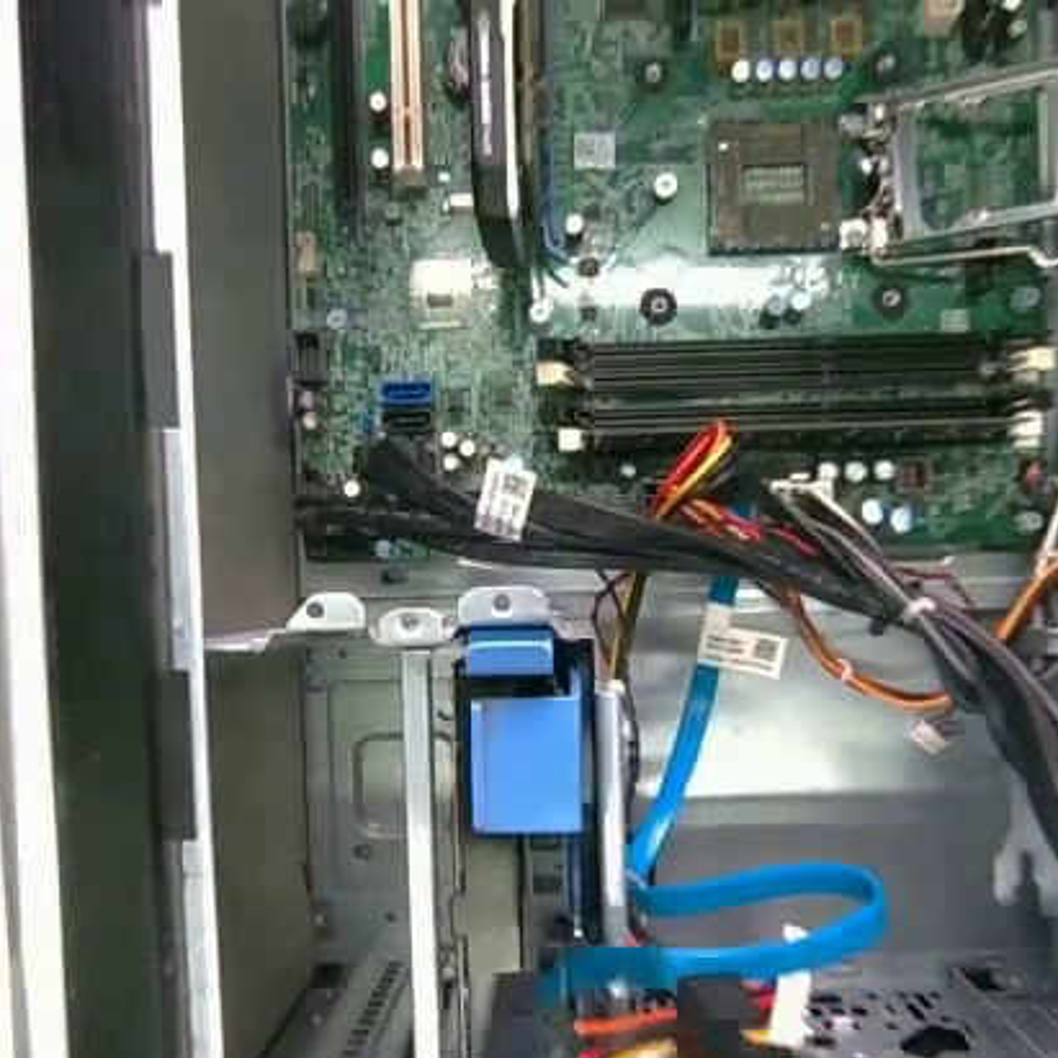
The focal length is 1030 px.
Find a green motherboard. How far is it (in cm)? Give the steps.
Location: (688, 289)
Endpoints: (294, 276), (1041, 276)
Size in the image = 1041 − 294 = 747 px
Real size ≈ 24.1 cm
Distance from the camera = focal length × real size ÷ size in the image = 1030 × 24.1 ÷ 747 = 33.2 cm
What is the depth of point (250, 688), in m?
0.292
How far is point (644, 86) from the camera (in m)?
0.329
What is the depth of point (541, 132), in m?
0.301
